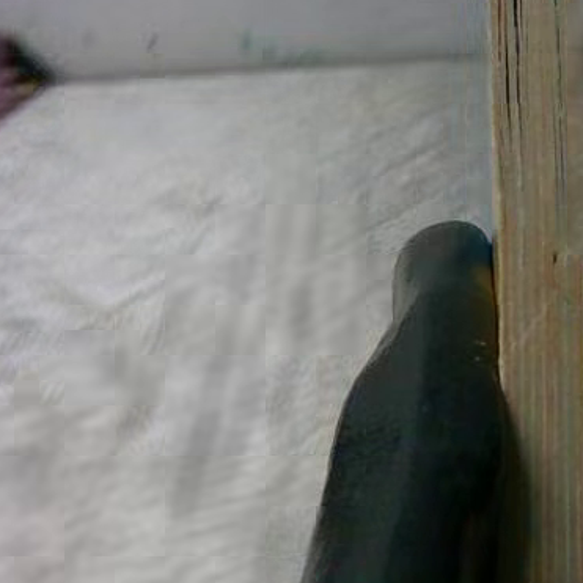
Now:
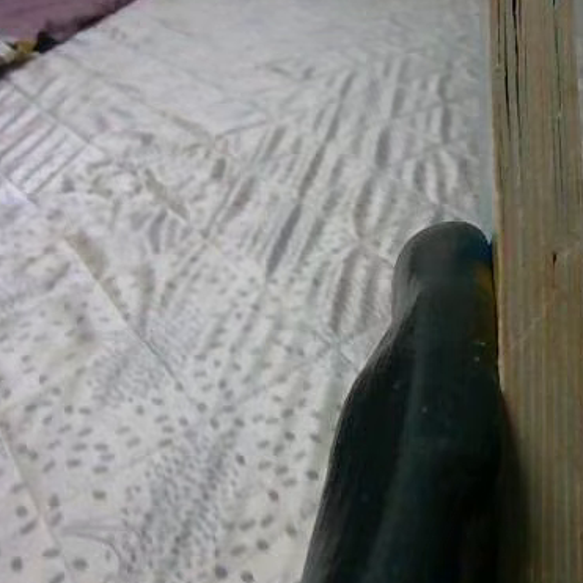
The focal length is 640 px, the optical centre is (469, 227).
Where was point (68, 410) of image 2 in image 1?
out of view
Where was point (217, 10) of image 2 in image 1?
[102, 123]
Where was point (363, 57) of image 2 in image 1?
[270, 176]
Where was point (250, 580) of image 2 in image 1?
out of view
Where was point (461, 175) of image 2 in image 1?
hidden
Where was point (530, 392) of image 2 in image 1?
moved
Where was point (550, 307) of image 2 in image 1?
moved
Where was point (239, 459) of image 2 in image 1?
out of view
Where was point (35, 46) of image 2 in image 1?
out of view
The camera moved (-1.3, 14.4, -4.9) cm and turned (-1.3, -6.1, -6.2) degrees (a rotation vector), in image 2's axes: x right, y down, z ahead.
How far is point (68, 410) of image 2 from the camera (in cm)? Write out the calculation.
Same point in image 1: out of view, so can't triangulate
Depth ≈ 42.0 cm
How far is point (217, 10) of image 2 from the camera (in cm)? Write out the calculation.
Same point in image 1: (102, 123)
Lens distortion: small
Without the rotation = (102, 123) rotated by (1.3, 6.1, 6.2) degrees = (199, 80)
Disparity in y = 80 − 10 = 70 px
Pixels from centre = 80 − 227 = -147 px
Depth = (focal length × move down − pixels from centre × move ahead) / disparity = (640 × 14.4 − (-147) × (-4.9)) / 70 = (9216 − 720.3) / 70 = 8495.7 / 70 = 121.4 cm
